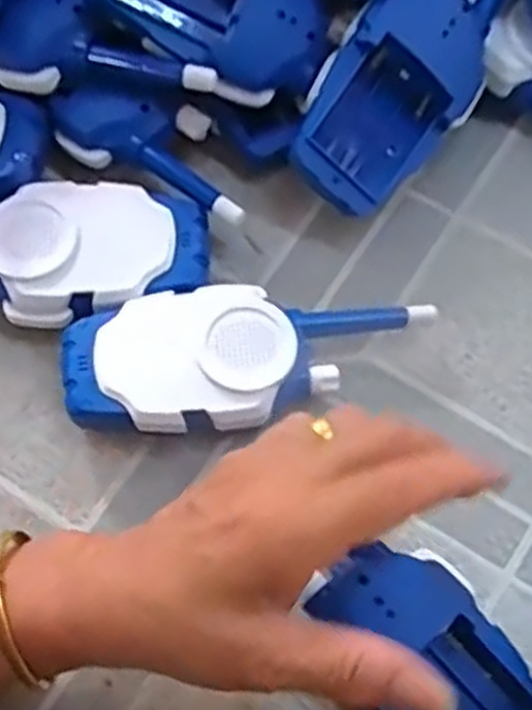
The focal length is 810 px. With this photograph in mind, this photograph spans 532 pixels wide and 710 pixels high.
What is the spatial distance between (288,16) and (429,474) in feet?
0.74

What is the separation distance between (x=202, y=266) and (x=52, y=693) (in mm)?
201

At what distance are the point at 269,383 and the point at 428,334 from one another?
9.1 centimetres

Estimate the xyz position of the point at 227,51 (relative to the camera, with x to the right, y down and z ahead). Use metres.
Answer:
(-0.019, -0.132, 0.382)

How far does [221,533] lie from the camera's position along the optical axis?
10.05 inches

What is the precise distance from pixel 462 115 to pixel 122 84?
0.16 metres

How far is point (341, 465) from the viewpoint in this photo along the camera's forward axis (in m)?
0.27

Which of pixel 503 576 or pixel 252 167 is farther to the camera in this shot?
pixel 252 167

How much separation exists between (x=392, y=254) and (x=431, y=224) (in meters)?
0.03

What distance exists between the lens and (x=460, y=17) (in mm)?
390

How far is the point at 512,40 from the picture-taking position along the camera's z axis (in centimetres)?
41.3

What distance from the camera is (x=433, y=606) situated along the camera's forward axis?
321mm

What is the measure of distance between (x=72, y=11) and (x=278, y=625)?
292mm

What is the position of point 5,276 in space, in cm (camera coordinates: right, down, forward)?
(-11.8, -3.4, 36.5)

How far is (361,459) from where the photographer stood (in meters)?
0.27

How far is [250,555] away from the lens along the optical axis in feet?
0.82

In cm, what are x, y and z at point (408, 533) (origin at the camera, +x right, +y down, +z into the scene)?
(6.3, 8.2, 36.2)

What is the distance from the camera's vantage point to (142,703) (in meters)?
0.32

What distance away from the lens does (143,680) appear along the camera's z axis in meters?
0.33
